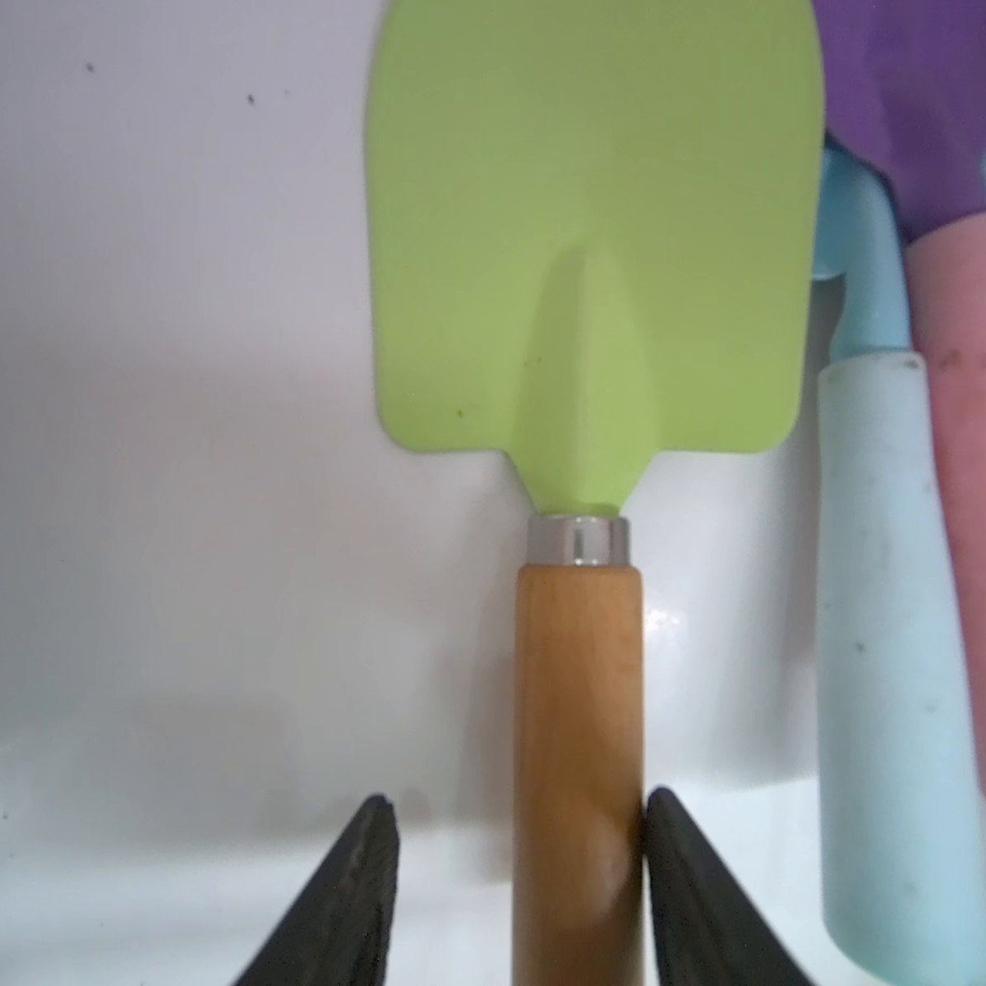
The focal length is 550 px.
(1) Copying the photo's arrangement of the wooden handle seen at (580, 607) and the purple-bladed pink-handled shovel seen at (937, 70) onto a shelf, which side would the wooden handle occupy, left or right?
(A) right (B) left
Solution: (B) left
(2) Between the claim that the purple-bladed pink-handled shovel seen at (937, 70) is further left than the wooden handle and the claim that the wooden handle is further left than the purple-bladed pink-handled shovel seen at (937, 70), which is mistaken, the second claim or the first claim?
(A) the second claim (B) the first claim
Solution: (B) the first claim
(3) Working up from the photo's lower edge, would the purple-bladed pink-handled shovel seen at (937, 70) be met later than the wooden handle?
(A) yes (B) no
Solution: (A) yes
